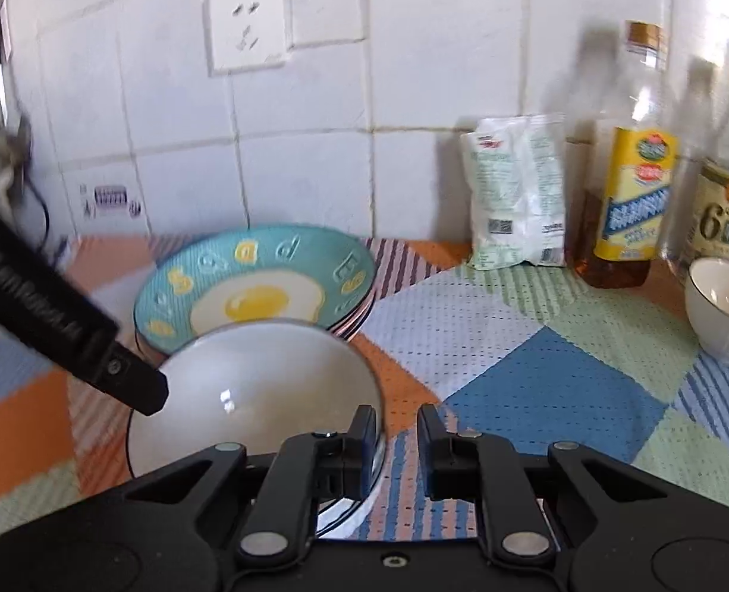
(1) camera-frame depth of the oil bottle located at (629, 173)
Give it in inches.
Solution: 12.9 inches
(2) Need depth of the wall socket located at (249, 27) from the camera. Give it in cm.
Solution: 37.8 centimeters
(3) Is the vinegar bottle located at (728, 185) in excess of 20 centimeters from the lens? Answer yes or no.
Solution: yes
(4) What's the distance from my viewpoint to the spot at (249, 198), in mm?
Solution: 492 millimeters
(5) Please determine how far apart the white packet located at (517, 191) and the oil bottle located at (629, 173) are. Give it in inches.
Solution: 4.3 inches
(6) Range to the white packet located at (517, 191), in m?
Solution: 0.383 meters
